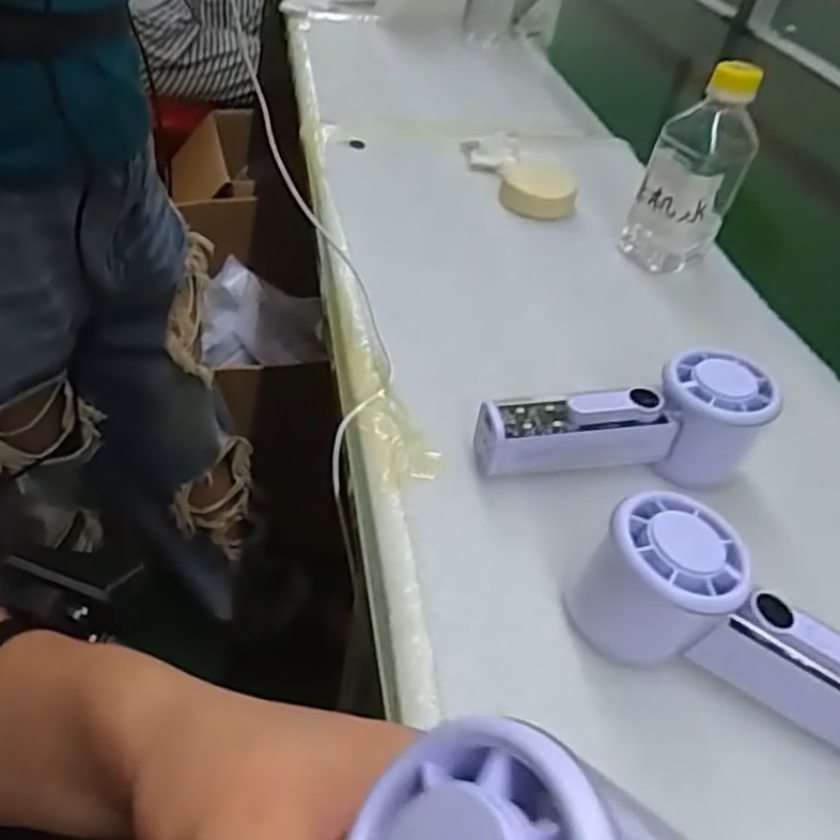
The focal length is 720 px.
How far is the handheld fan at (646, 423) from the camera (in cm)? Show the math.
Endpoints: (480, 405), (775, 419)
Actual size: about 15.9 cm
Apparent size = sqrt((775 - 480)^2 + (419 - 405)^2) = 295 px
Depth = focal length * actual size / apparent size = 720 * 15.9 / 295 = 38.8 cm
